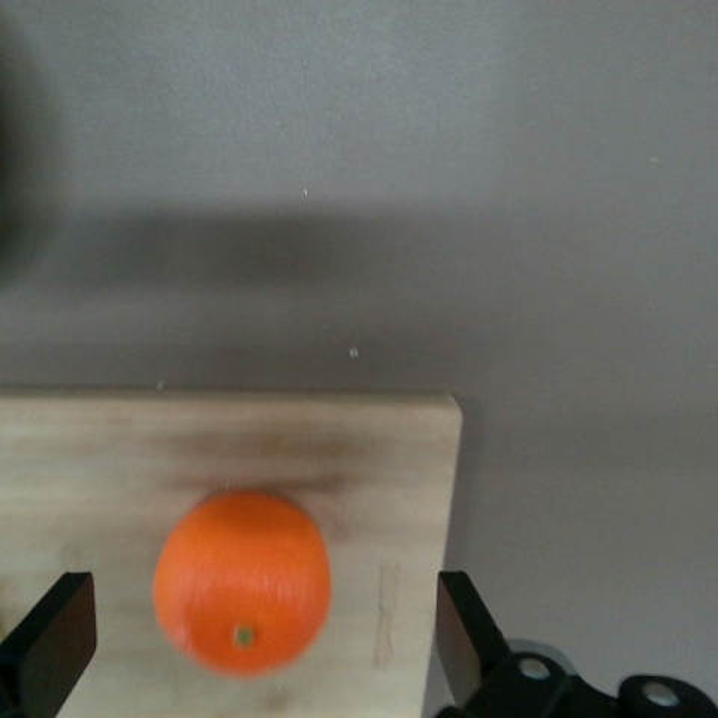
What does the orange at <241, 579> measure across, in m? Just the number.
0.073
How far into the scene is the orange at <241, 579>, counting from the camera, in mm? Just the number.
221
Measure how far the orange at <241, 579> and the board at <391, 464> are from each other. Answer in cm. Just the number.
8.5
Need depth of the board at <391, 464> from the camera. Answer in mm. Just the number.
263
